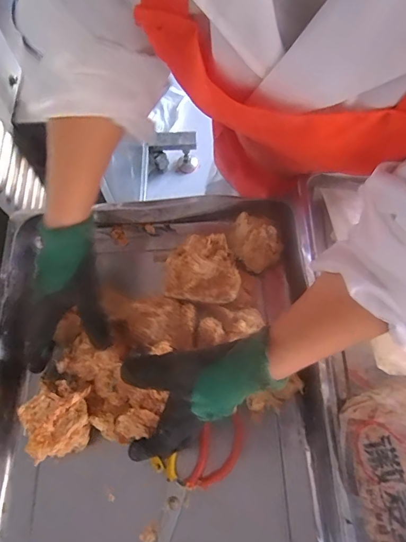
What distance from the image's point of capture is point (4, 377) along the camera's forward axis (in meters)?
0.473

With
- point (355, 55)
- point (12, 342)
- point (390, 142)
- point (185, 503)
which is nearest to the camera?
point (355, 55)

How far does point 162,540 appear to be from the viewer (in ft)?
1.413

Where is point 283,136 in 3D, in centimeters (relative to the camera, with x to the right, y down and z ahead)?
(5.6, -9.3, 27.9)

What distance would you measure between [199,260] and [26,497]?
13.12 inches

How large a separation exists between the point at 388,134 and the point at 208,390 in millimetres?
248

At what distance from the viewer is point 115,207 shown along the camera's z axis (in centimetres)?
56.3

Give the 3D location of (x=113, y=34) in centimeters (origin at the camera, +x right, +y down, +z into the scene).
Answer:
(-7.1, -18.8, 32.0)

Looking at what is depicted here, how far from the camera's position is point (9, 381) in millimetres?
479

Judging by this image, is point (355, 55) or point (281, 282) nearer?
point (355, 55)

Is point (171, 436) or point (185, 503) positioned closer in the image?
point (171, 436)

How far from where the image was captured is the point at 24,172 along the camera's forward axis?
677mm

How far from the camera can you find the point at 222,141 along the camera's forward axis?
0.708m

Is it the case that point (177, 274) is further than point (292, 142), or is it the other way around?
point (177, 274)

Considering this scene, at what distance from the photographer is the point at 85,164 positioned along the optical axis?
41.3 centimetres

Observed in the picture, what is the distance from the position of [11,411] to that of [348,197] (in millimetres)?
492

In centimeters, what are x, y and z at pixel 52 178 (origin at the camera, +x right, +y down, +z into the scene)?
(-15.5, -9.4, 41.3)

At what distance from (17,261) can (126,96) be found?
269mm

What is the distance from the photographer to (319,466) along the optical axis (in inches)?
17.00

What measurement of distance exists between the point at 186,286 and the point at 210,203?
123mm

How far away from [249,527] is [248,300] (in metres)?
0.257

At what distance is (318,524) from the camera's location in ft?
1.385

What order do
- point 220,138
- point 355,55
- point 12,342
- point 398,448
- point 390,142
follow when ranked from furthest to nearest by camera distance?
point 220,138
point 12,342
point 398,448
point 390,142
point 355,55
